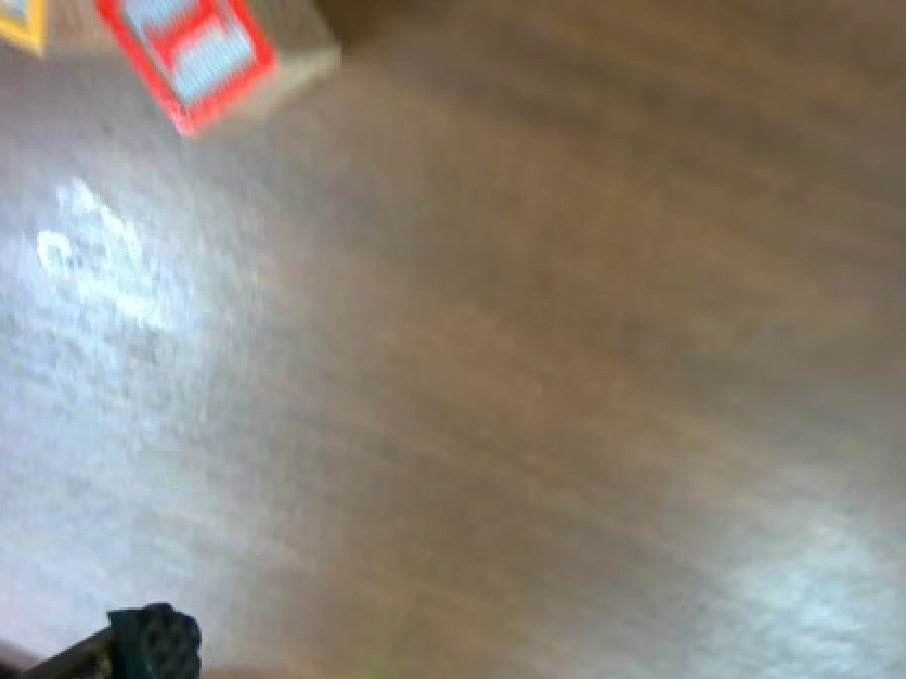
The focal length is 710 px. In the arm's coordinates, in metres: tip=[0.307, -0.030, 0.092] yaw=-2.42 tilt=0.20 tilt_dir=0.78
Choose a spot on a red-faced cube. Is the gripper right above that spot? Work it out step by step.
Red-faced cube: at (204, 53)
Going straight down, the gripper lands at: (617, 346)
Error right in the image ≈ -0.082 m
Error up in the image ≈ 0.070 m
Image right, in the arm's axes = (cos(yaw), sin(yaw)) = (cos(-2.42), sin(-2.42)) = (-0.751, -0.661)
Image up, in the arm's axes = (-sin(yaw), cos(yaw)) = (0.661, -0.751)
Move = error right × image right + error up × image up = -0.082 × (-0.751, -0.661) + 0.070 × (0.661, -0.751) = (0.108, 0.002) m
New position = tip + move = (0.307, -0.030) + (0.108, 0.002) = (0.415, -0.028) m
Distance to move = √(0.108² + 0.002²) = 0.108 m
Lined up (within 0.02 m)? 0.108 ≥ 0.02, so no
